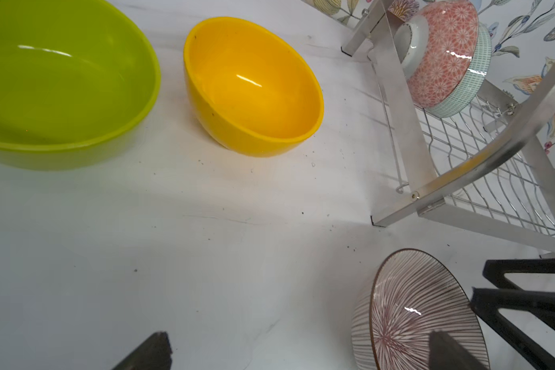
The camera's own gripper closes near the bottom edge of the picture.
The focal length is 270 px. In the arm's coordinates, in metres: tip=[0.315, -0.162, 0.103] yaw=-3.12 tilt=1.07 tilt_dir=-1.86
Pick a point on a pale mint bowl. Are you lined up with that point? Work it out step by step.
Pale mint bowl: pixel (464, 91)
Spot straight below the gripper: (220, 357)
Error right in the image ≈ 0.233 m
Error up in the image ≈ 0.260 m
Image right, in the arm's axes = (cos(yaw), sin(yaw)) = (cos(-3.12), sin(-3.12)) = (-1.000, -0.022)
Image up, in the arm's axes = (-sin(yaw), cos(yaw)) = (0.022, -1.000)
Move = error right · image right + error up · image up = 0.233 · (-1.000, -0.022) + 0.260 · (0.022, -1.000) = (-0.227, -0.265) m
Goal = tip + move = (0.315, -0.162) + (-0.227, -0.265) = (0.088, -0.427) m
Length of the move = √((-0.227)² + (-0.265)²) = 0.349 m
Lined up (within 0.02 m)? 0.349 ≥ 0.02, so no
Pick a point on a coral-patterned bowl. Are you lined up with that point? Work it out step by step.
Coral-patterned bowl: pixel (443, 54)
Spot straight below the gripper: (220, 357)
Error right in the image ≈ 0.177 m
Error up in the image ≈ 0.269 m
Image right, in the arm's axes = (cos(yaw), sin(yaw)) = (cos(-3.12), sin(-3.12)) = (-1.000, -0.022)
Image up, in the arm's axes = (-sin(yaw), cos(yaw)) = (0.022, -1.000)
Move = error right · image right + error up · image up = 0.177 · (-1.000, -0.022) + 0.269 · (0.022, -1.000) = (-0.171, -0.273) m
Goal = tip + move = (0.315, -0.162) + (-0.171, -0.273) = (0.144, -0.435) m
Length of the move = √((-0.171)² + (-0.273)²) = 0.322 m
Lined up (within 0.02 m)? 0.322 ≥ 0.02, so no
